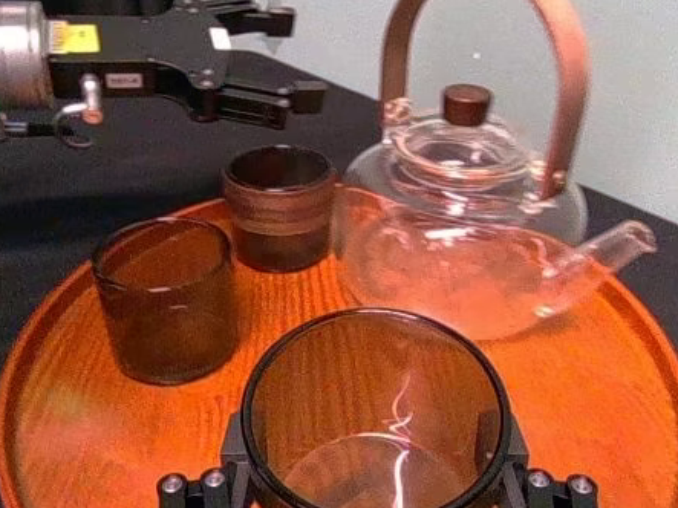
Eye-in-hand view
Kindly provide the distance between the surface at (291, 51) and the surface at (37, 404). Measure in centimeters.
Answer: Roughly 62.3 cm.
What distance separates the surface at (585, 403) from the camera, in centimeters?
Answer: Roughly 29.1 cm.
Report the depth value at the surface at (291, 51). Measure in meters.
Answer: Roughly 0.804 m.
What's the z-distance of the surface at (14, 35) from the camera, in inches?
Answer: Roughly 12.3 in.
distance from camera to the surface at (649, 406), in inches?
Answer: Roughly 11.3 in.
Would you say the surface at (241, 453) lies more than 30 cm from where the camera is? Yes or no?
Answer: No.
